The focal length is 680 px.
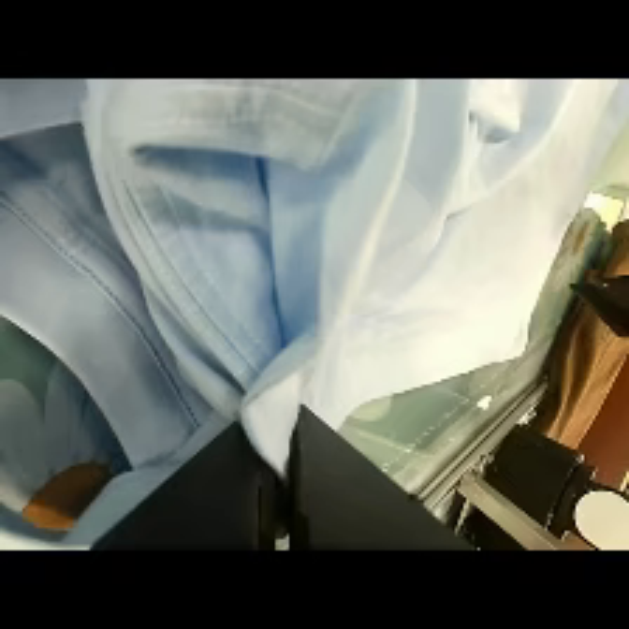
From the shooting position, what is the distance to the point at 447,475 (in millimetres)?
600

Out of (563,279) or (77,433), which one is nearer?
(77,433)

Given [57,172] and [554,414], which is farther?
[554,414]

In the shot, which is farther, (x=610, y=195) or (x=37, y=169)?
(x=610, y=195)

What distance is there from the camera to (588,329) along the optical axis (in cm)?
80.0

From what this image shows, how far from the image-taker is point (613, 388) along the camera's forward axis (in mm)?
911

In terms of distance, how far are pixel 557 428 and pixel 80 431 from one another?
0.743 metres

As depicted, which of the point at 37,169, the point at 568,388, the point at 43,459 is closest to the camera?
the point at 37,169

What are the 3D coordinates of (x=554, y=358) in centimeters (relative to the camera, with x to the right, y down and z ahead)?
(31.8, 4.0, 82.0)

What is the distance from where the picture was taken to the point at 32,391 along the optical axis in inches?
7.34

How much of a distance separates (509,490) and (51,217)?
573mm

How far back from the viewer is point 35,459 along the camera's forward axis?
0.197m

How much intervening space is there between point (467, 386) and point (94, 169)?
0.451 metres

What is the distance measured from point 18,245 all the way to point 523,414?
674 millimetres

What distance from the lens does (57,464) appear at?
0.671 feet

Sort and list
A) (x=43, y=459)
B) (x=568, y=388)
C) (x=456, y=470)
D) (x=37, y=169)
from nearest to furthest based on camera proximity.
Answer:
(x=37, y=169), (x=43, y=459), (x=456, y=470), (x=568, y=388)

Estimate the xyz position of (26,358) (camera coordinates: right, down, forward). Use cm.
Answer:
(-7.1, 0.9, 18.1)

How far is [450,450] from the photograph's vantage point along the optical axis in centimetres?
59.5

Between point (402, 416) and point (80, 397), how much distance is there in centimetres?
30.2

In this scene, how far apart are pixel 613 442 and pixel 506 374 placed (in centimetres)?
34.6

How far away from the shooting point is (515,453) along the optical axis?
2.186 ft

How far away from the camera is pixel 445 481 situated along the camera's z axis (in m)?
0.600

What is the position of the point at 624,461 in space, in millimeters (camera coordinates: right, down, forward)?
(442, 182, 898)
